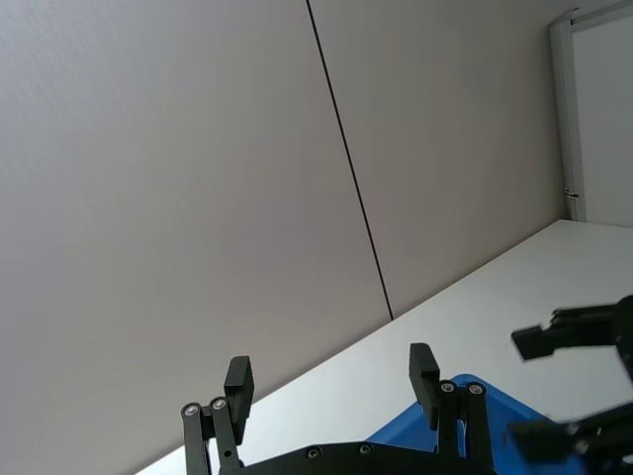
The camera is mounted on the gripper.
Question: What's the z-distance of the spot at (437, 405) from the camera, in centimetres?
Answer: 15 cm

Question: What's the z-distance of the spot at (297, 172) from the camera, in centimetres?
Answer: 50 cm

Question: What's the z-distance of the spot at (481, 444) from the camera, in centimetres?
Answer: 13 cm

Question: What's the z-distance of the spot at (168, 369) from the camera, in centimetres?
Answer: 46 cm

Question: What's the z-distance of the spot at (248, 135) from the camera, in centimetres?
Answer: 47 cm

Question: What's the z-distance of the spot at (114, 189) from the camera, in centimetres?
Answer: 41 cm

